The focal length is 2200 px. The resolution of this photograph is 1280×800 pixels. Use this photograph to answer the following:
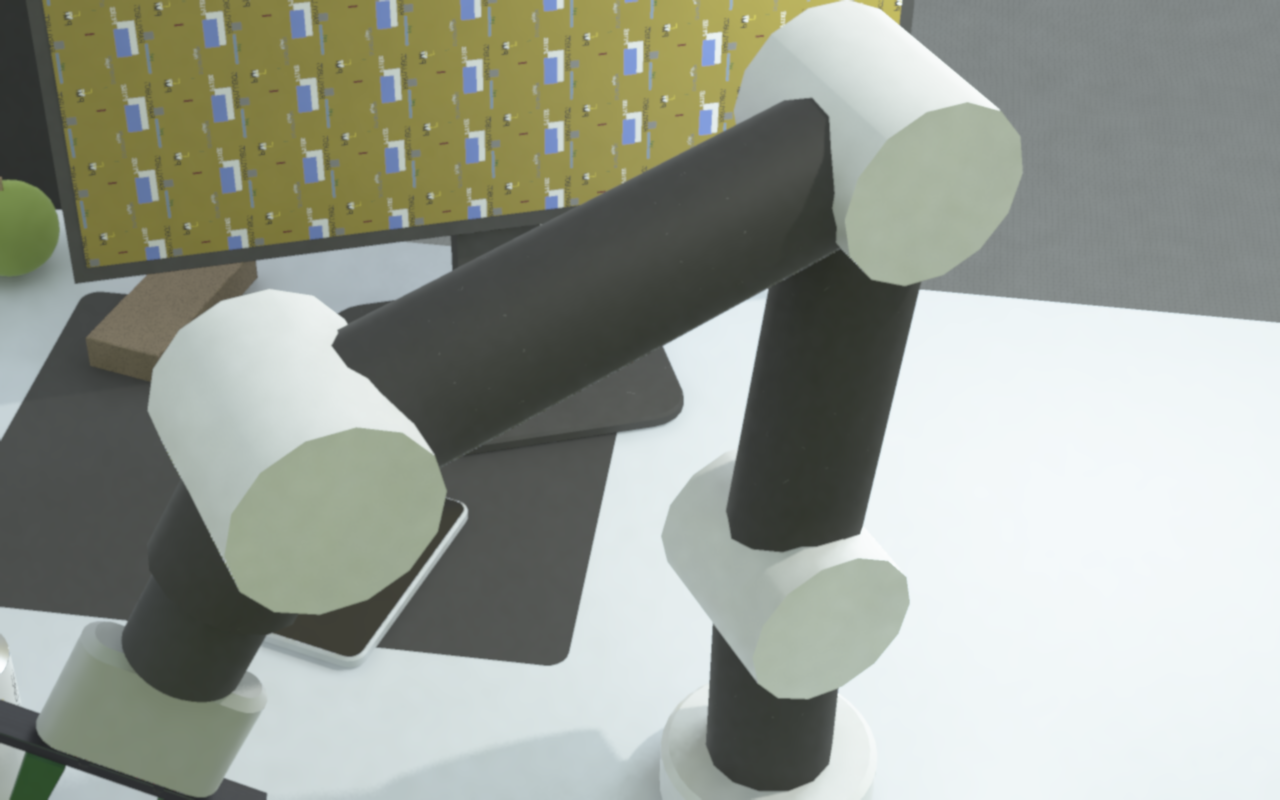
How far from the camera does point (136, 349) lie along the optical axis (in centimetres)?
146.9

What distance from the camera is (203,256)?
4.524ft

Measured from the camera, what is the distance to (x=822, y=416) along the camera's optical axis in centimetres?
101.4

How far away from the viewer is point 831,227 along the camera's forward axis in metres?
0.930

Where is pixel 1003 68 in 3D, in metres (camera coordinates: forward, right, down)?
(3.269, 0.539, -0.492)

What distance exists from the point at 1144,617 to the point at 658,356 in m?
0.375

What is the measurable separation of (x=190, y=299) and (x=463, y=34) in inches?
12.34

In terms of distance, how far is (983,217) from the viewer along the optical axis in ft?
3.140

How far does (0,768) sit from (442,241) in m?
1.814

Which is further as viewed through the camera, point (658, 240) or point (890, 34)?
point (890, 34)

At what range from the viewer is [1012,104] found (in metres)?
3.188

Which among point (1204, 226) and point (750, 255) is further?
point (1204, 226)

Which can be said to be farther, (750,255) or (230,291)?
(230,291)

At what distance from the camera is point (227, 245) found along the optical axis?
137.8 cm

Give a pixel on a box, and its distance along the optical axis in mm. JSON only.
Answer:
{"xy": [161, 315], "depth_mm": 1499}

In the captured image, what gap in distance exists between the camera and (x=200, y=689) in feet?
2.969

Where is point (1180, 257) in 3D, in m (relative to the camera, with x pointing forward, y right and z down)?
(2.892, 0.709, -0.187)

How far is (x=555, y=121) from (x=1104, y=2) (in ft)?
7.345
